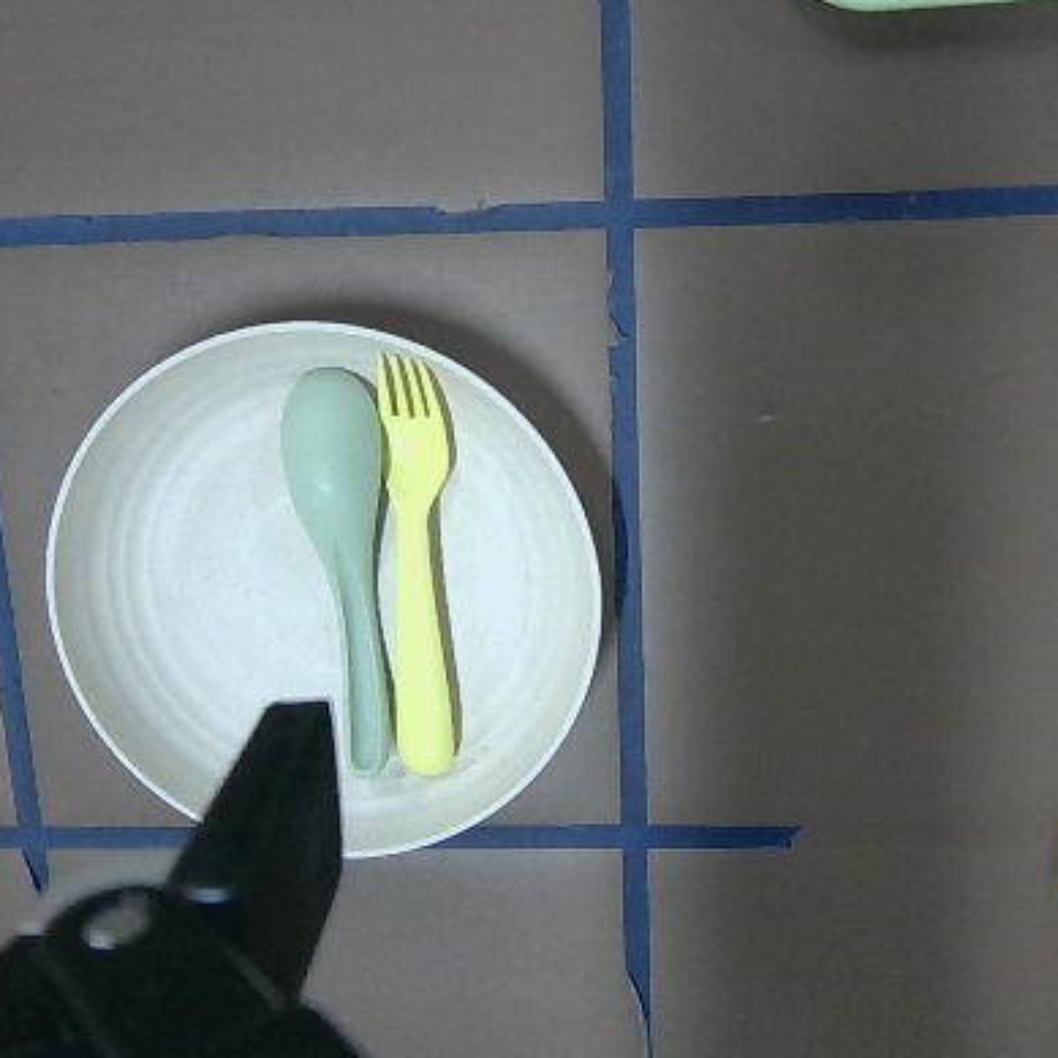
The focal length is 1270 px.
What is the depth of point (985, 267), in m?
0.437
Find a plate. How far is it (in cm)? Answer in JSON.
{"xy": [186, 588], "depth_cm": 47.5}
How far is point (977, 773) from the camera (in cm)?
47.9
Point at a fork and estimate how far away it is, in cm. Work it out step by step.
Pixel: (412, 406)
Opposite edges: (411, 359), (432, 774)
Span in the image = sqrt((432 - 411)^2 + (774 - 359)^2) = 416 px
Actual span ≈ 15.5 cm
Depth = focal length * actual span / span in the image = 1270 * 15.5 / 416 = 47.3 cm
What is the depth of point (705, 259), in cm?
44.3
